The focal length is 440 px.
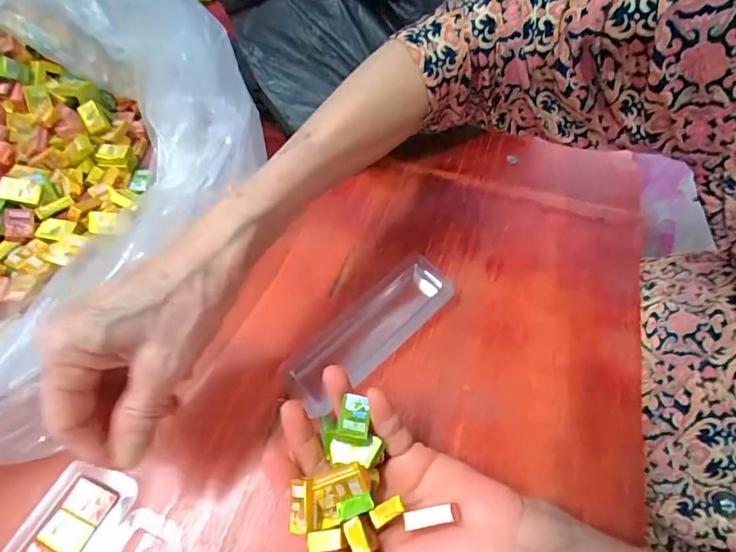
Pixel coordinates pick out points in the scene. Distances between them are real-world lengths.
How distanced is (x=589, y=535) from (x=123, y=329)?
246 millimetres

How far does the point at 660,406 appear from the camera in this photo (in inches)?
11.67

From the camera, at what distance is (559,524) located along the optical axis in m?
0.221

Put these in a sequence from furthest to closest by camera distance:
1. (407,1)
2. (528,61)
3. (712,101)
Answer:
(407,1), (528,61), (712,101)

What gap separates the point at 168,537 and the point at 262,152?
0.271 meters

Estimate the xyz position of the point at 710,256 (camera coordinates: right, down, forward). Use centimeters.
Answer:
(29.6, -1.7, 35.8)

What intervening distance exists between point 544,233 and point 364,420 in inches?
9.11

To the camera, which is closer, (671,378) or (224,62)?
(671,378)

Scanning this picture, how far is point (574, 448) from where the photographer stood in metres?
0.279

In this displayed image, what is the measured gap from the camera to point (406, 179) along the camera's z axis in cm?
40.6

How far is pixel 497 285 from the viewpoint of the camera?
0.344m

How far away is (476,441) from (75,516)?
23.5 centimetres

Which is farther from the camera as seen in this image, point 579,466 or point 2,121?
point 2,121

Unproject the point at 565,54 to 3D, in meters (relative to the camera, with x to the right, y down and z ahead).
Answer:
(0.112, -0.126, 0.236)

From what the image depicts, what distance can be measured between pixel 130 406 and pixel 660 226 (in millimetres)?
717

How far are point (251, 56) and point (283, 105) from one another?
56mm

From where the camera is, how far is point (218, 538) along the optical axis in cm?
25.8

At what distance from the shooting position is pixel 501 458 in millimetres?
275

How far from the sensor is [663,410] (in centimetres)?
29.4

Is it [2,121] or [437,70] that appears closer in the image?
[437,70]

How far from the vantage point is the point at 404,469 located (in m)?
0.245

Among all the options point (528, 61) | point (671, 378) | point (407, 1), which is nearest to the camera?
point (528, 61)

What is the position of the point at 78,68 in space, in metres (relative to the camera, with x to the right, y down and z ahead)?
(-0.267, -0.194, 0.419)
